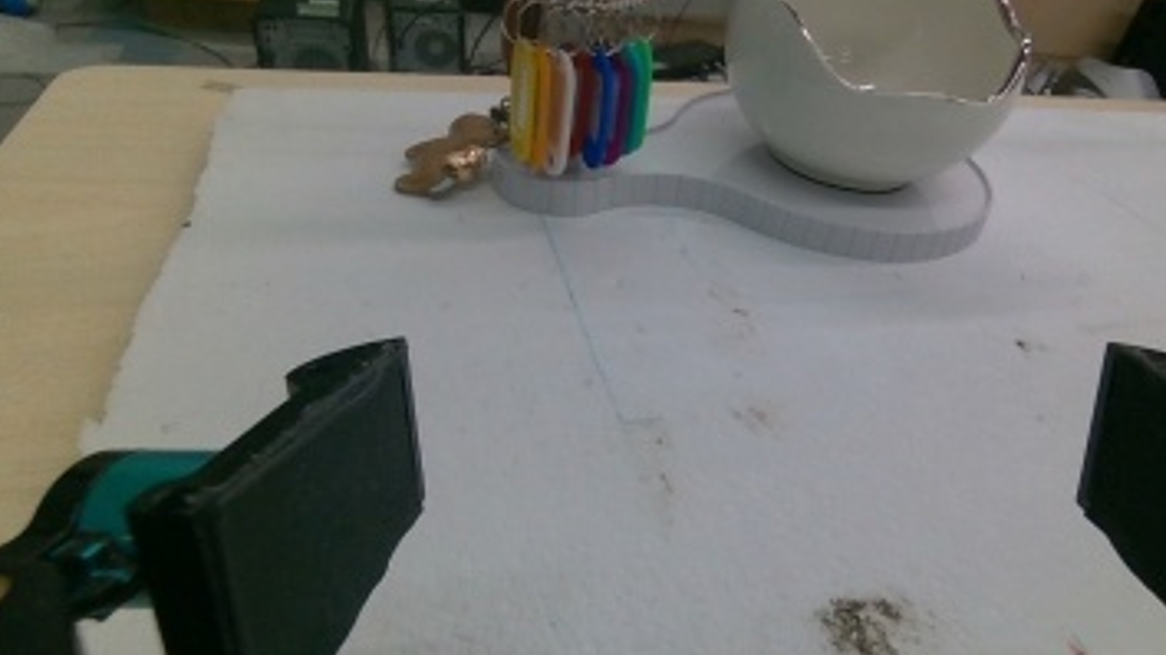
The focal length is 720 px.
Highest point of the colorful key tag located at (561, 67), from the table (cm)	7
